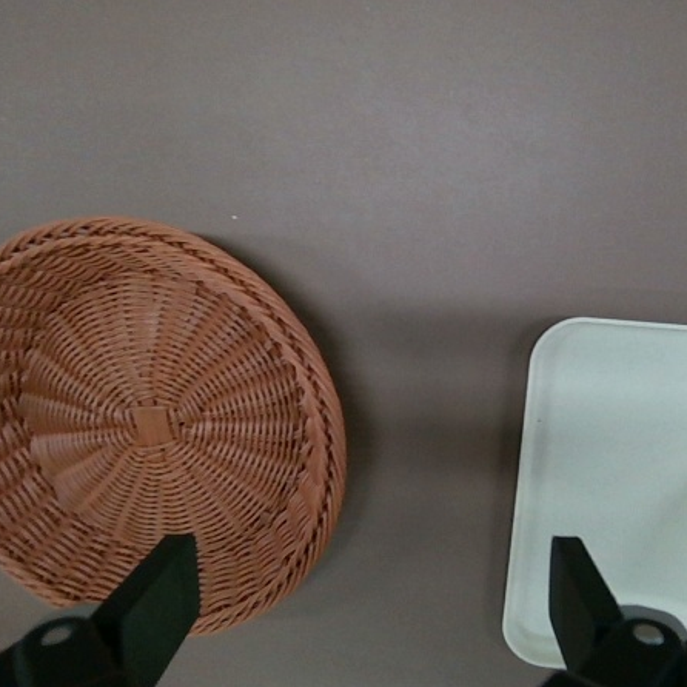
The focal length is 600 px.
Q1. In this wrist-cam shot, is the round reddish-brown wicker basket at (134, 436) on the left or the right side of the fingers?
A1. left

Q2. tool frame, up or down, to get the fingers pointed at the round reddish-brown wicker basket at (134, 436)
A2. down

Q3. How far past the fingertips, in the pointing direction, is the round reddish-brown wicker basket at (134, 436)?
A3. 26.6 cm

